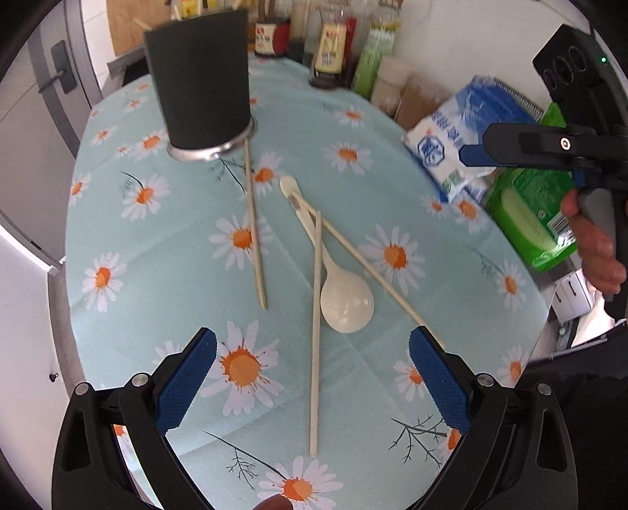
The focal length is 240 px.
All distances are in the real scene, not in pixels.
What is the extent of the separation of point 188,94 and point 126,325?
0.705 ft

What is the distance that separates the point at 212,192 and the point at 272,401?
0.639 ft

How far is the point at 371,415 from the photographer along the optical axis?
150 mm

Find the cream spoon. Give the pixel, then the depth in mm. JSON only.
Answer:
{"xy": [341, 294], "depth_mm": 176}

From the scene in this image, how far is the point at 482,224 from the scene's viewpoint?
245mm

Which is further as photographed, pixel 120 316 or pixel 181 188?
pixel 181 188

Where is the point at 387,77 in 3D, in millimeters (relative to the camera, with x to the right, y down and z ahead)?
(102, -262, 256)

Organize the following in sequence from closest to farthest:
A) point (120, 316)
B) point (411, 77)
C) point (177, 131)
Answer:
1. point (120, 316)
2. point (177, 131)
3. point (411, 77)

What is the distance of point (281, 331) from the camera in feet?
0.561

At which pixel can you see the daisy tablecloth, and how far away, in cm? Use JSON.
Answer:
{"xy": [165, 243], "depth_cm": 18.9}

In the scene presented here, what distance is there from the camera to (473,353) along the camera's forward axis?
0.177 metres

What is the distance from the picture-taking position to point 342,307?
0.173 meters

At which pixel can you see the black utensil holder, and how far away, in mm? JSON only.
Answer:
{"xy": [200, 79], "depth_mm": 155}

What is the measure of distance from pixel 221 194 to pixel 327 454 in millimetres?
243

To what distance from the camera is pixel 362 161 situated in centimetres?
25.9

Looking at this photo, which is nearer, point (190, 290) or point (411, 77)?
point (190, 290)

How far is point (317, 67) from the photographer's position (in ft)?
0.986

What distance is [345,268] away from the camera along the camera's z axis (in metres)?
0.199

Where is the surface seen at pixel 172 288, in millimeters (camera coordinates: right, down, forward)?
(-117, 21, 173)

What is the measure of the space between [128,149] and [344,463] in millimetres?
434
